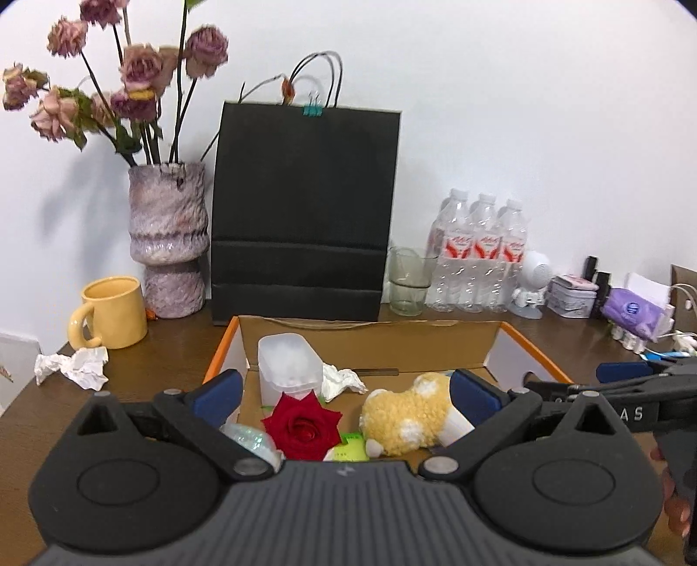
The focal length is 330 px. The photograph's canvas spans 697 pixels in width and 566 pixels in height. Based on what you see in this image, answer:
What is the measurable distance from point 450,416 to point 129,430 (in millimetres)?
239

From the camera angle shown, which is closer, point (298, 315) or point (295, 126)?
point (295, 126)

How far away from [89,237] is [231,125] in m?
0.396

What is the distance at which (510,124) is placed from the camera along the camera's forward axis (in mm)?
530

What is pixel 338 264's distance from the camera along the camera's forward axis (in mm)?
468

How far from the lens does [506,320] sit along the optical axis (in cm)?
58.9

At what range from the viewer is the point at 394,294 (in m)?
0.573

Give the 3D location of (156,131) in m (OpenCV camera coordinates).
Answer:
(-0.256, -0.214, 0.341)

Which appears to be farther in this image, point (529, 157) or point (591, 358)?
point (529, 157)

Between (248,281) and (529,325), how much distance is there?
52.3 cm

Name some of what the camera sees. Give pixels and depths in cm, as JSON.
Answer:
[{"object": "yellow mug", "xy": [111, 313], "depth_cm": 34.6}, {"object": "frosted plastic tub", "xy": [285, 366], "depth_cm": 25.1}, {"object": "open cardboard box", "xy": [370, 338], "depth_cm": 37.2}, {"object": "black paper bag", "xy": [303, 209], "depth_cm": 43.9}, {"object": "crumpled tissue", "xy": [72, 369], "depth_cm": 27.7}, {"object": "yellow-white plush animal", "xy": [407, 420], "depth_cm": 24.8}]

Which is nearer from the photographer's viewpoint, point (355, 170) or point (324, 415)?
point (324, 415)

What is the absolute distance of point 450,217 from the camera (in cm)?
55.1

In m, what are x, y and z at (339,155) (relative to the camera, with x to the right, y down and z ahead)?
(-0.012, -0.187, 0.421)

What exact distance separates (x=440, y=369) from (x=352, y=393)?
0.128 metres

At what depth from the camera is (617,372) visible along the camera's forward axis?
200 mm

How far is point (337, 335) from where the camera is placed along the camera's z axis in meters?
0.366

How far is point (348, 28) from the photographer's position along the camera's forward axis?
434mm
